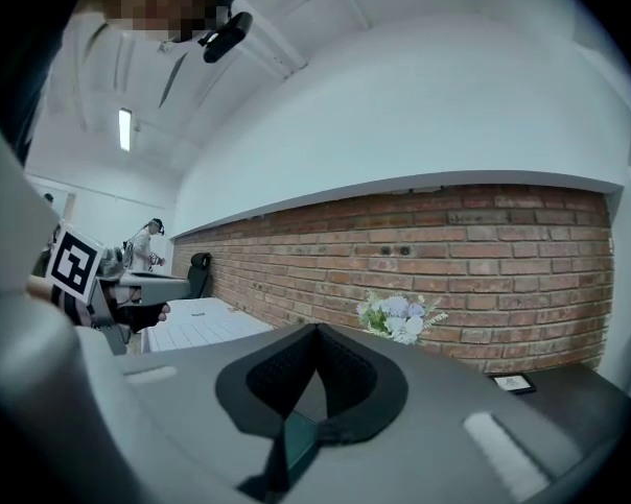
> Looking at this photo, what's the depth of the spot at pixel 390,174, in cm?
44.6 centimetres
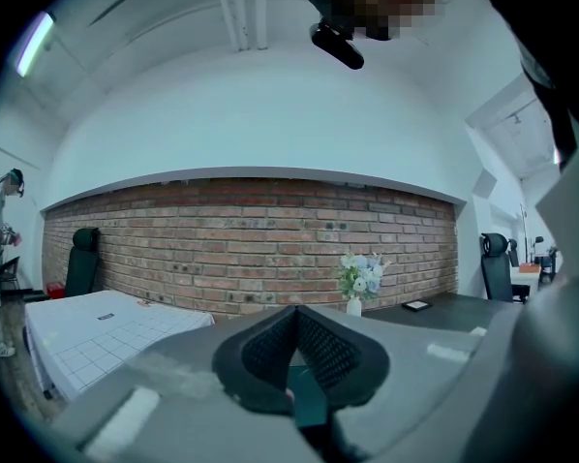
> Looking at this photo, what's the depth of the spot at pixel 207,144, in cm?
57.9 centimetres
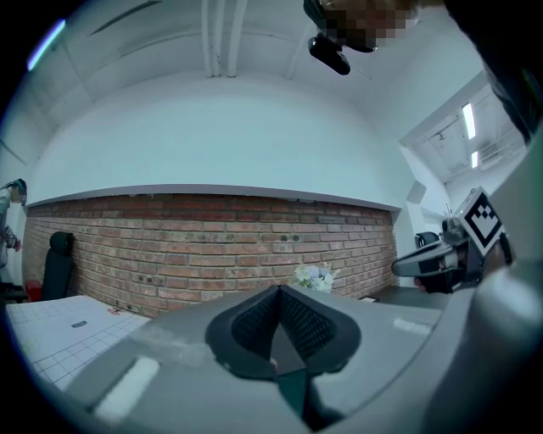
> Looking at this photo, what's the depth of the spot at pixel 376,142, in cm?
98.6 centimetres
